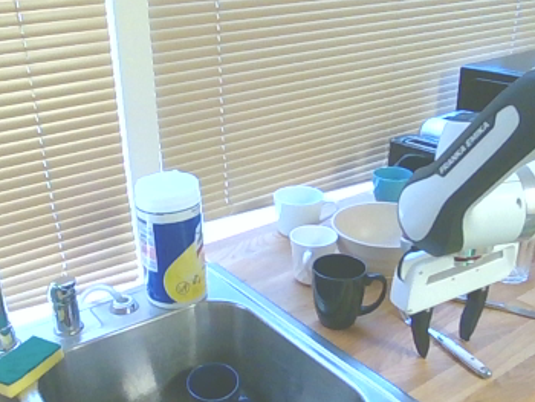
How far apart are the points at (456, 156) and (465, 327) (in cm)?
39.6
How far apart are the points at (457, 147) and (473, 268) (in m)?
0.286
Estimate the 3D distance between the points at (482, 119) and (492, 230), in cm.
14.0
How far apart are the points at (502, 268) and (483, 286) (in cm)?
3.5
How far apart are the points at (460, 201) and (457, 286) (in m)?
0.260
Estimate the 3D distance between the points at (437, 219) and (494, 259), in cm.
26.4
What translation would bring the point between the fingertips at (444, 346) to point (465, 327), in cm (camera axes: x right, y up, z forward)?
3.4, 2.6, 0.7
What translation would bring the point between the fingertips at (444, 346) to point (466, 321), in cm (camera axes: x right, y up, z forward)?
3.4, 3.6, 0.1
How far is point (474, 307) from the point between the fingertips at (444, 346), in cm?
7.2
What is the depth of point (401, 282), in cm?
77.7
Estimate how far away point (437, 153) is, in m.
0.742
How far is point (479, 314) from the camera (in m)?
0.865
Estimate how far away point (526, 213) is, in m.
0.634
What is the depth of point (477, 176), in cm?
56.3
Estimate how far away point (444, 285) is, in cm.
79.5
